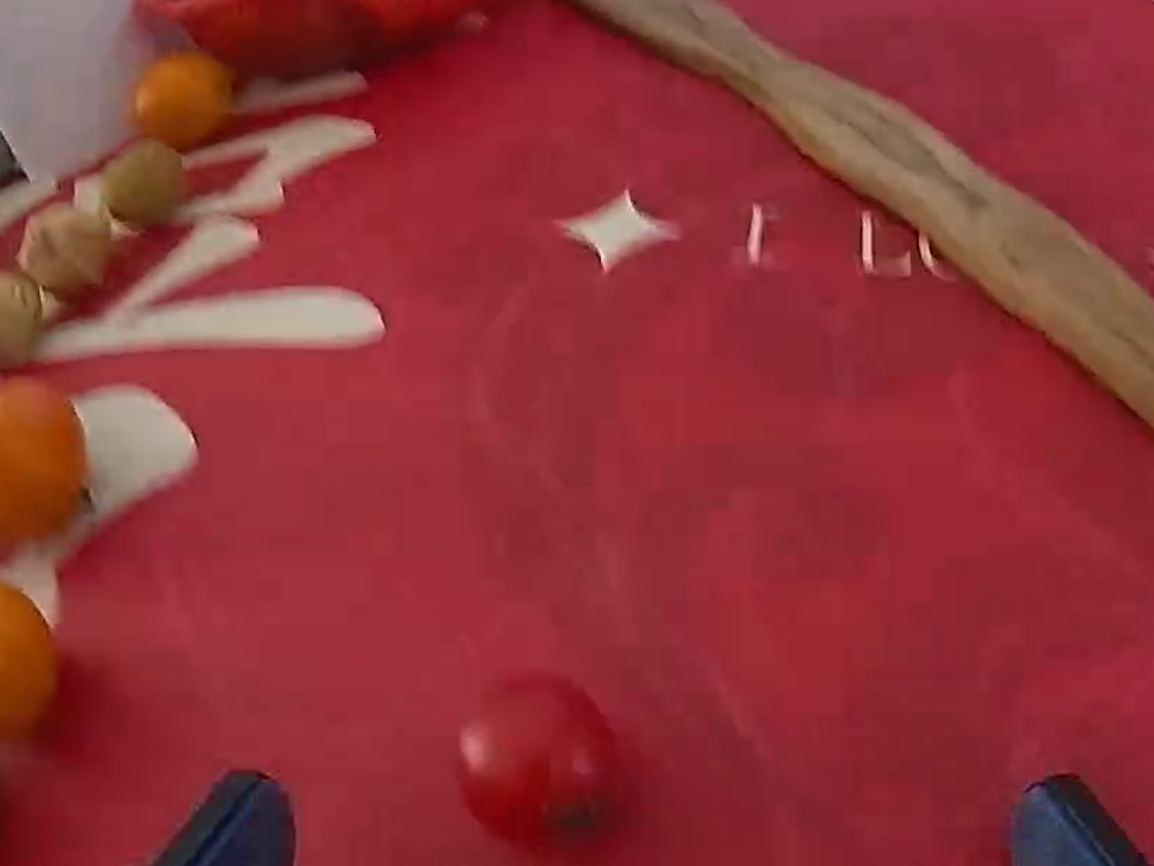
The real-world width of the red tomato at (542, 775) is close to 2cm.
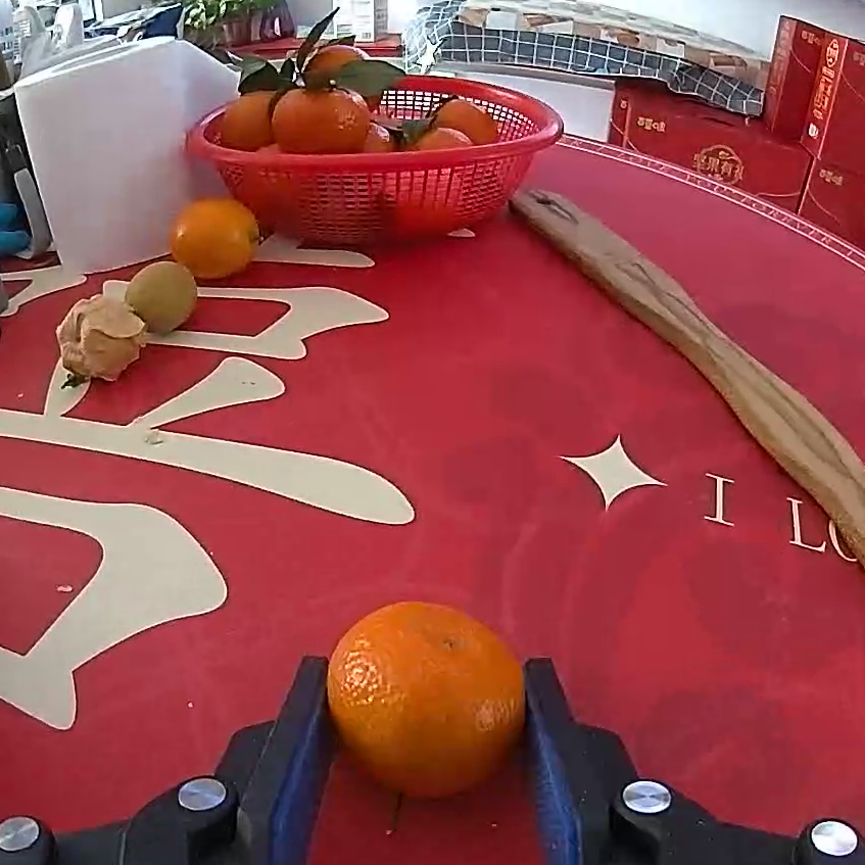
The real-world width of the orange at (425, 690) is close to 4cm.
